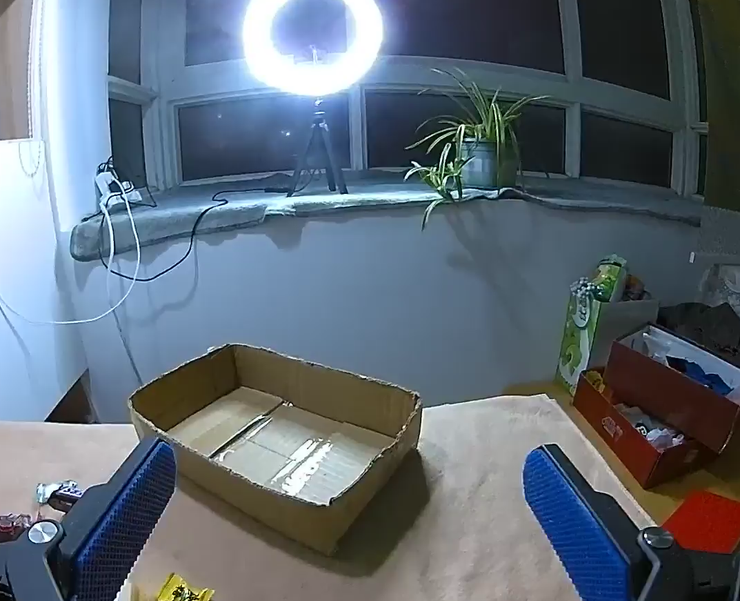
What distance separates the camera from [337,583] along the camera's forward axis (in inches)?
10.27

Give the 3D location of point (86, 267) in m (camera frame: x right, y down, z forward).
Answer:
(-0.583, -0.076, 0.737)

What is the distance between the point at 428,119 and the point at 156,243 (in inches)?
44.05

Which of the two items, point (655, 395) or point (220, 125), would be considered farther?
point (220, 125)

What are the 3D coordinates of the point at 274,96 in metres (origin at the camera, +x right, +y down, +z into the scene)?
(-0.335, -0.743, 1.393)

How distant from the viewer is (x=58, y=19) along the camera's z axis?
22.59 inches

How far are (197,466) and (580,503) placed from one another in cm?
32.1

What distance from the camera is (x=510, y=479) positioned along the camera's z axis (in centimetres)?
36.0

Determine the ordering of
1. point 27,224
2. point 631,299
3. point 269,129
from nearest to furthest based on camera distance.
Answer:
point 27,224, point 631,299, point 269,129

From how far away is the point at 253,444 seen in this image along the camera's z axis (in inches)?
16.03

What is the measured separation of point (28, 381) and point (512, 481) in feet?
2.582

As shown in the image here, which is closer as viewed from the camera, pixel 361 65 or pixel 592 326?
pixel 361 65

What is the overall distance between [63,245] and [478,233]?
33.78 inches

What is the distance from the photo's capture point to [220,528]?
1.000 feet

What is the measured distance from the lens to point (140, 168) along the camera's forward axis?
1.288 m

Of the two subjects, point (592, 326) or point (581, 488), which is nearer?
point (581, 488)

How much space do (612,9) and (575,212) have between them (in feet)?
4.617

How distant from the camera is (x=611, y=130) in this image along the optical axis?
5.136 ft

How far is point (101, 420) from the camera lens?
2.804 ft

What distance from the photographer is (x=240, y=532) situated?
0.303 m

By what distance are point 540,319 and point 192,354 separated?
0.770 metres

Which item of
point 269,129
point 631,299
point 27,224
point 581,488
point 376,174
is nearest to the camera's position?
point 581,488

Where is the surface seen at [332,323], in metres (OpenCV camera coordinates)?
(-0.074, 0.046, 0.847)
